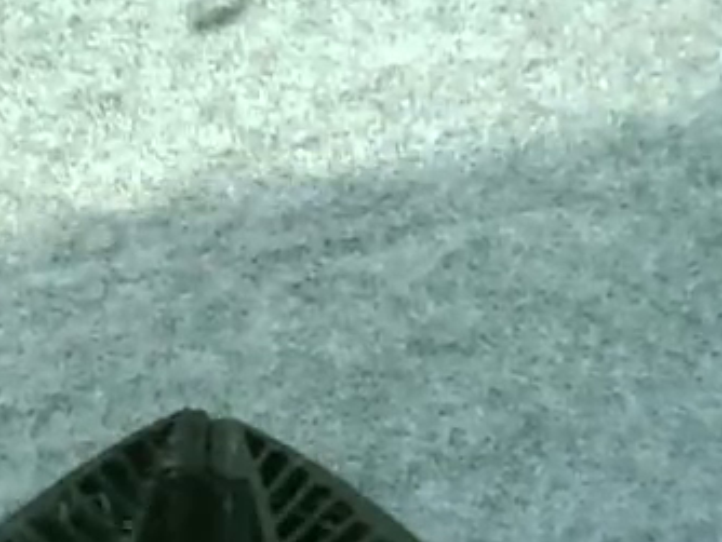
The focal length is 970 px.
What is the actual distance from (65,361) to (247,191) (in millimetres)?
46

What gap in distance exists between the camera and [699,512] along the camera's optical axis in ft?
0.56

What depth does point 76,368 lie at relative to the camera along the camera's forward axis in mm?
171

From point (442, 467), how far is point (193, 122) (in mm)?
79

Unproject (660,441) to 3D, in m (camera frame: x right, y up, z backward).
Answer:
(0.051, -0.029, -0.175)

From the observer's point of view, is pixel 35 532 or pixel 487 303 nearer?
pixel 35 532

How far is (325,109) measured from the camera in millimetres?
186

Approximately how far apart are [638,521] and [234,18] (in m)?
0.12

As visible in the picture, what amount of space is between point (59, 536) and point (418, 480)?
83 mm

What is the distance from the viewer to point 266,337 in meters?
0.17

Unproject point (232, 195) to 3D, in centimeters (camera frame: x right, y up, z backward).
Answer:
(-2.4, 1.4, -18.1)

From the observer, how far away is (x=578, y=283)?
7.11 inches

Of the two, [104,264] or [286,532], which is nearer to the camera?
[286,532]

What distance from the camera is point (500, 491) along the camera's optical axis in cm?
17.1

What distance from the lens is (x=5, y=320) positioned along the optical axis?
0.565ft

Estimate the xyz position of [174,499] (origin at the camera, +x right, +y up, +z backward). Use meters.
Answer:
(-0.022, -0.027, -0.113)

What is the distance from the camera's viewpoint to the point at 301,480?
115 millimetres

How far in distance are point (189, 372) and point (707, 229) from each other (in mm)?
98

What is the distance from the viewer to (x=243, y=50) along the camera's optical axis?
0.618ft

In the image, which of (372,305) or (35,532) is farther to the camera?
(372,305)

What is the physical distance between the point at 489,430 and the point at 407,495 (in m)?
0.02
